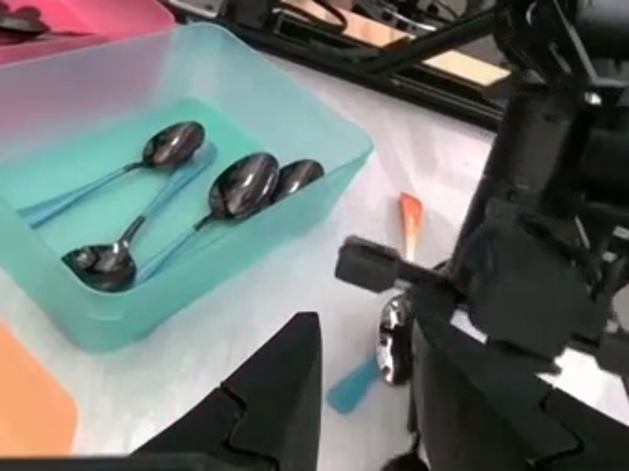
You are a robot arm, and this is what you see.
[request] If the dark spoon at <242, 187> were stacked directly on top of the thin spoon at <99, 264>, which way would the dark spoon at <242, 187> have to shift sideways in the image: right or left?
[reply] left
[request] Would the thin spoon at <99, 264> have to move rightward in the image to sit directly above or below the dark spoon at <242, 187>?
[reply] yes
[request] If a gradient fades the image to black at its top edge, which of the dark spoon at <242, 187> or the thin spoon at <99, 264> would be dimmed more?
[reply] the dark spoon
